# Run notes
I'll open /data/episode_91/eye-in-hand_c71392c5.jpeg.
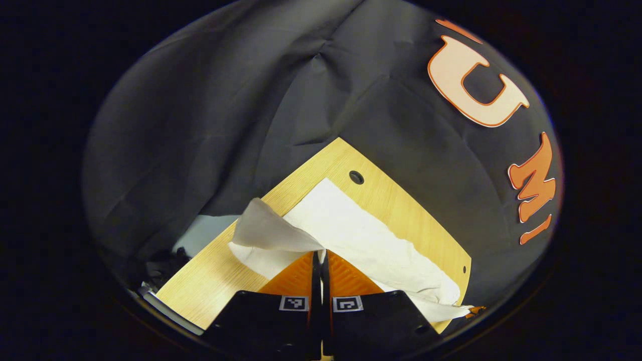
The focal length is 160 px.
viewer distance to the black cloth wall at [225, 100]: 0.290 metres
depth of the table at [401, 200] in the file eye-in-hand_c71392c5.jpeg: 0.512 metres
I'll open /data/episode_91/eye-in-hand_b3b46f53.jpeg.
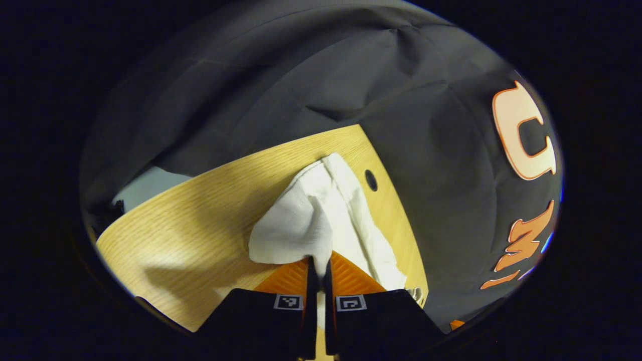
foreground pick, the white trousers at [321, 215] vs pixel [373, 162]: the white trousers at [321, 215]
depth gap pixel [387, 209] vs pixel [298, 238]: 0.245 metres
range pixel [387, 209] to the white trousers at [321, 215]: 0.278 metres
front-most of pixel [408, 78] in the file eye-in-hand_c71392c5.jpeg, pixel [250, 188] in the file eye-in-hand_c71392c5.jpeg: pixel [408, 78] in the file eye-in-hand_c71392c5.jpeg
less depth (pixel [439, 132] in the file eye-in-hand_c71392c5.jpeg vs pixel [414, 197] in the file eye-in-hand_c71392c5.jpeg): pixel [439, 132] in the file eye-in-hand_c71392c5.jpeg
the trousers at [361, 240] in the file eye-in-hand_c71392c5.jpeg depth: 0.331 metres
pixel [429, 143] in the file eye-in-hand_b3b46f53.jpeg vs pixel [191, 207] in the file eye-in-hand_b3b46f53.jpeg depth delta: 0.256 metres
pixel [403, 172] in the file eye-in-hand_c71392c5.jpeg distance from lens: 0.517 metres
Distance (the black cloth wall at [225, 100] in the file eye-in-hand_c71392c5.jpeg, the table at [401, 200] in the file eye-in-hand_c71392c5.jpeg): 0.635 metres
